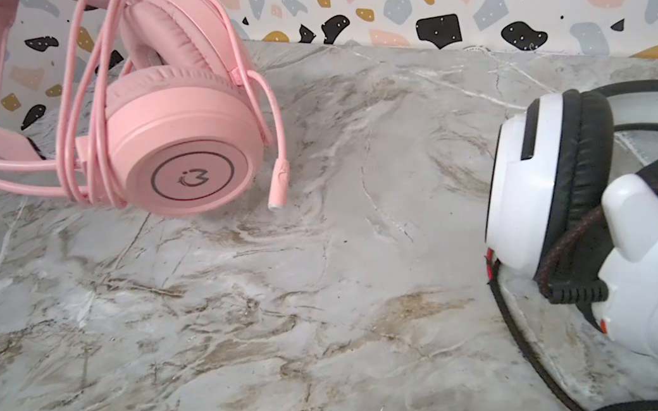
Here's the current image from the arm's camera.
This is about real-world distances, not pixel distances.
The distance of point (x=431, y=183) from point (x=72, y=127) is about twenty-four centimetres.
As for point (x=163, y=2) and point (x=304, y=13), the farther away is point (x=304, y=13).
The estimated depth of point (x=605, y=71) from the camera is thirty-nine centimetres.
